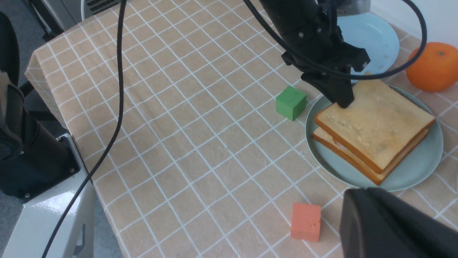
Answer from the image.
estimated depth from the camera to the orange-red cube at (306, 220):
40.0 cm.
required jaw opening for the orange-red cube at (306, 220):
3.4 cm.
